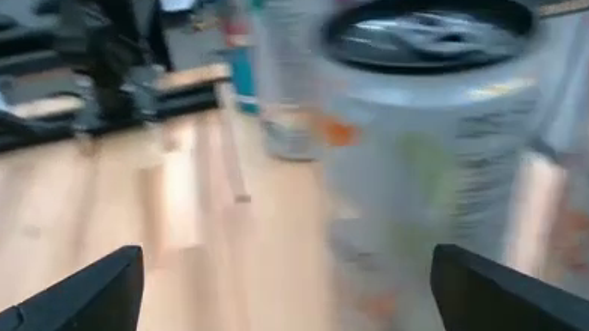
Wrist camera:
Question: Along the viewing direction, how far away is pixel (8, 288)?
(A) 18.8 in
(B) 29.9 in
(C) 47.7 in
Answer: (A)

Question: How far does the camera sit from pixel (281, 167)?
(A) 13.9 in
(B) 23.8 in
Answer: (A)

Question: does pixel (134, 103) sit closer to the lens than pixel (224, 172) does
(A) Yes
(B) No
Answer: (B)

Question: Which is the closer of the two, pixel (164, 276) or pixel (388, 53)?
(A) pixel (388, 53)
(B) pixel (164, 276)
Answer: (A)

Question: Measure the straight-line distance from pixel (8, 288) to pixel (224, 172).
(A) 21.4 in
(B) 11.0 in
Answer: (B)

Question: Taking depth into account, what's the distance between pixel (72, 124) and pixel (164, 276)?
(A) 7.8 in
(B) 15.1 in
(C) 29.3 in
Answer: (B)

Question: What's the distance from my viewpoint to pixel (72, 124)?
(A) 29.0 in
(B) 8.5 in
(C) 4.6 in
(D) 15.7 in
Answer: (A)

